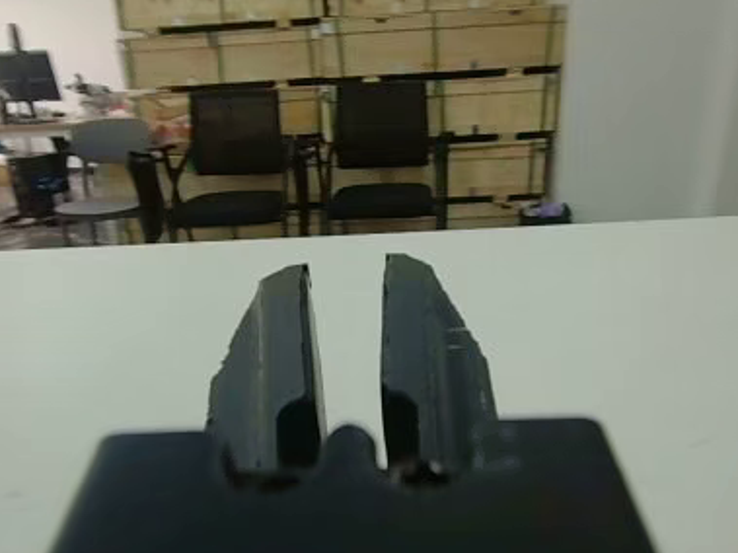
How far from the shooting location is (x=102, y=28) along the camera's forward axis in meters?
3.686

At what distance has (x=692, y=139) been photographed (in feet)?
7.945

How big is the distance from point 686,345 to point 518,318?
0.110 meters

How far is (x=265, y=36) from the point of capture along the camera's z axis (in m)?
2.614

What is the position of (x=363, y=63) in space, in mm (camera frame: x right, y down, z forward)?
(-26, -934, 2570)

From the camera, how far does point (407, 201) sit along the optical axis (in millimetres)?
2239

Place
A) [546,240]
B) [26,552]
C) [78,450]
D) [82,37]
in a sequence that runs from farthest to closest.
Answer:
1. [82,37]
2. [546,240]
3. [78,450]
4. [26,552]

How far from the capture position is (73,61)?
3773mm

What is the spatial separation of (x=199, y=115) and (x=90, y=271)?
6.072 feet

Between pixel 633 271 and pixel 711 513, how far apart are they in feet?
1.042

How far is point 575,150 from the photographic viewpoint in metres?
2.543

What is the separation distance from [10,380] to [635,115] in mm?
2591

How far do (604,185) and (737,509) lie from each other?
253.3 centimetres

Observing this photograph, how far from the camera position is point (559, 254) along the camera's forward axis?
57.7cm

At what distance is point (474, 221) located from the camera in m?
2.681

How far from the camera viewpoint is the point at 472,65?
2.556 meters

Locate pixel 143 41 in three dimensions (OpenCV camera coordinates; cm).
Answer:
(-103.8, -107.8, 268.4)

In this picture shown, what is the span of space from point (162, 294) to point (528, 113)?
2361mm

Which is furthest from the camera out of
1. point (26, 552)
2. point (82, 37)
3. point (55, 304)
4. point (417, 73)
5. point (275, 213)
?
point (82, 37)

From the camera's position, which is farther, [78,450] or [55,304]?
[55,304]

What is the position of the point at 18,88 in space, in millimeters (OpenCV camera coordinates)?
(-1954, -1047, 3233)

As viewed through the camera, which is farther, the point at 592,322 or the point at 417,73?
the point at 417,73

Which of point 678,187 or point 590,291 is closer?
point 590,291
